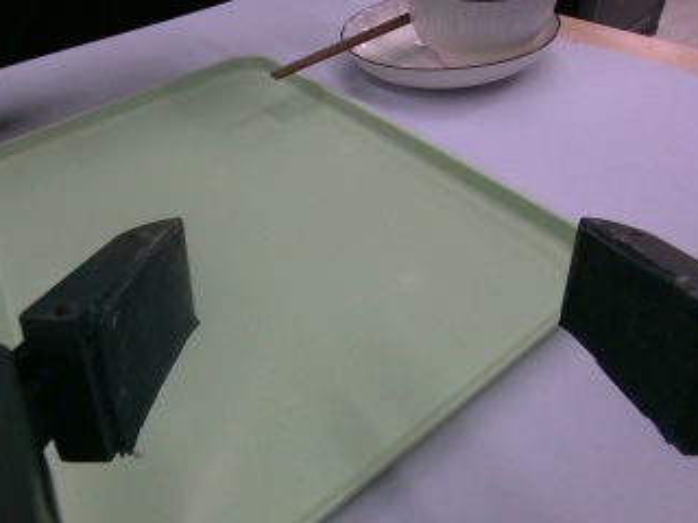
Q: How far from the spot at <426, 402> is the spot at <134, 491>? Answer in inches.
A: 4.6 inches
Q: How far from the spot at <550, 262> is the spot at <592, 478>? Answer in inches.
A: 4.1 inches
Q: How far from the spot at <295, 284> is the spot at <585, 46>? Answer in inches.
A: 13.5 inches
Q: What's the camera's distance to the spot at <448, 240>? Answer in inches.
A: 9.9 inches
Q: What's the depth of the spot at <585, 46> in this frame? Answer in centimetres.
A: 40.2 centimetres
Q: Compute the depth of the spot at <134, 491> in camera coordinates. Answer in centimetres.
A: 17.8 centimetres
